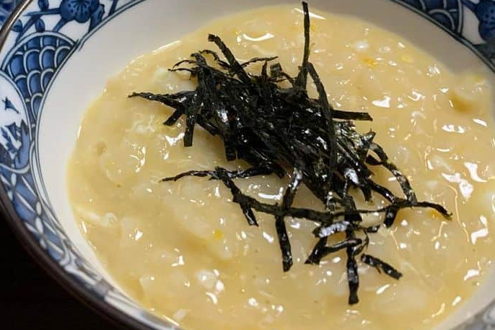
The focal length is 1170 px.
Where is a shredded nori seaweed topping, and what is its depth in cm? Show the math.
Pixel: (291, 151)
Endpoints: (189, 58), (399, 273)
Size in pixels = sqrt((399 - 189)^2 + (273 - 58)^2) = 301 px
True size: about 8.1 cm
Distance = focal length * true size / size in pixels = 1170 * 8.1 / 301 = 31.5 cm
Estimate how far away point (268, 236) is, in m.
0.298
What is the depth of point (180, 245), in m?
0.298
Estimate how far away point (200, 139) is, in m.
0.320
